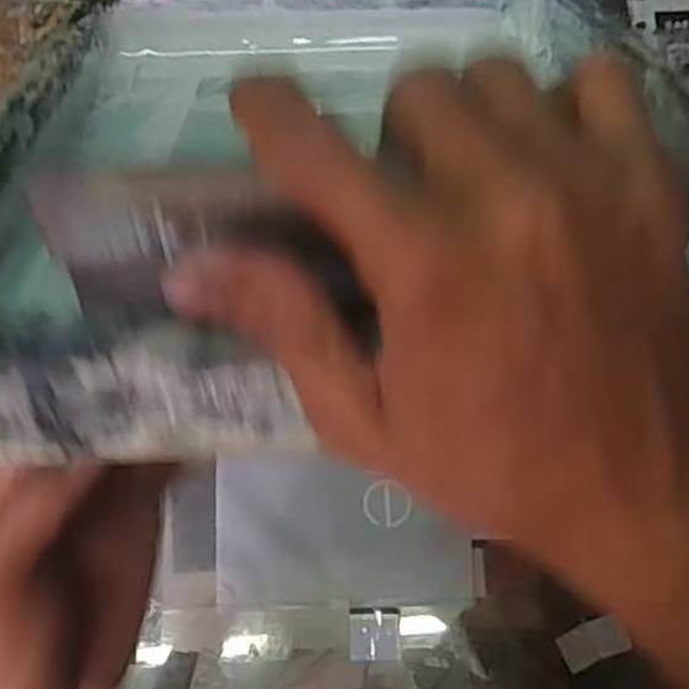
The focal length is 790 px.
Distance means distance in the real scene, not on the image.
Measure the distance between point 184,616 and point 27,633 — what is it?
0.883 ft

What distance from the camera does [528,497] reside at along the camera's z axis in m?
0.18

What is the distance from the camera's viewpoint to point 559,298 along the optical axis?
16.9 cm

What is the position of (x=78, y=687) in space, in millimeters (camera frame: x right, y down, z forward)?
(-96, 123, 274)

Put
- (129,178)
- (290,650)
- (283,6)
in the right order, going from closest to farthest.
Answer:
(129,178)
(290,650)
(283,6)

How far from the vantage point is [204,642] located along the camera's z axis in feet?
1.64

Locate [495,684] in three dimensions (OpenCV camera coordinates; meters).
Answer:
(0.099, 0.223, 0.503)

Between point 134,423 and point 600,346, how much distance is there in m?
0.13

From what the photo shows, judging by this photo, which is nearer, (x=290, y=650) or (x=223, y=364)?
(x=223, y=364)

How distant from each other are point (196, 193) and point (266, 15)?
413 millimetres

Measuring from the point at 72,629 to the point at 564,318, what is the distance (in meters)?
0.20

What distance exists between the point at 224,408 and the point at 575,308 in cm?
9.9

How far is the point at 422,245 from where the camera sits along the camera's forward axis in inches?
6.52

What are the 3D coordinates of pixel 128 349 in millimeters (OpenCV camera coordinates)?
(-58, 2, 211)

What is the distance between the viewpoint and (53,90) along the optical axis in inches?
16.57

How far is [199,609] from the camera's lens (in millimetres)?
504

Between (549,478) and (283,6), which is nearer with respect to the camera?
(549,478)

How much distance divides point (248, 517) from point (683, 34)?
0.50 metres

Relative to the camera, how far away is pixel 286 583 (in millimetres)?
511

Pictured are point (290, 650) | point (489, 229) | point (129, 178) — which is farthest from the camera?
point (290, 650)

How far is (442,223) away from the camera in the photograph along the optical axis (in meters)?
0.17

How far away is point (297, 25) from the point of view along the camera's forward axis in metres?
0.57
